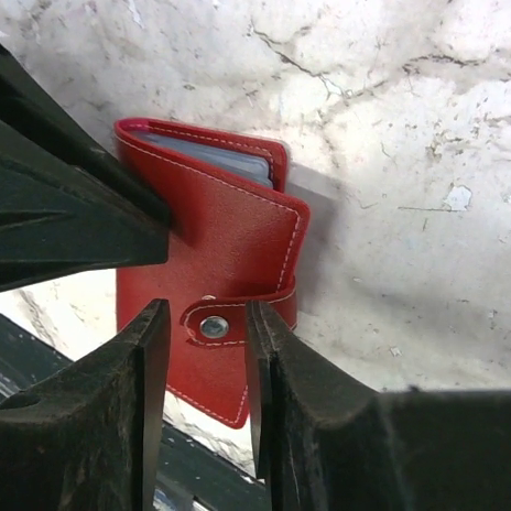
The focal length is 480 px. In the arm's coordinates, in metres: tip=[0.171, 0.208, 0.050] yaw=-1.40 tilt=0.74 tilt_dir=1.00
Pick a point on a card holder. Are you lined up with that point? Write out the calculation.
Card holder: pixel (241, 221)
Where the gripper would land if lowered vertically: (247, 280)
Error right in the picture ≈ -0.001 m
Error up in the picture ≈ 0.022 m
Picture right, in the arm's axes = (cos(yaw), sin(yaw)) = (cos(-1.40), sin(-1.40)) = (0.170, -0.985)
Picture up, in the arm's axes = (-sin(yaw), cos(yaw)) = (0.985, 0.170)
Move = error right * picture right + error up * picture up = -0.001 * (0.170, -0.985) + 0.022 * (0.985, 0.170) = (0.021, 0.005) m
Target = tip + move = (0.171, 0.208) + (0.021, 0.005) = (0.192, 0.213) m
Length of the move = sqrt(0.021^2 + 0.005^2) = 0.022 m
Lined up (within 0.02 m)? 0.022 >= 0.02, so no
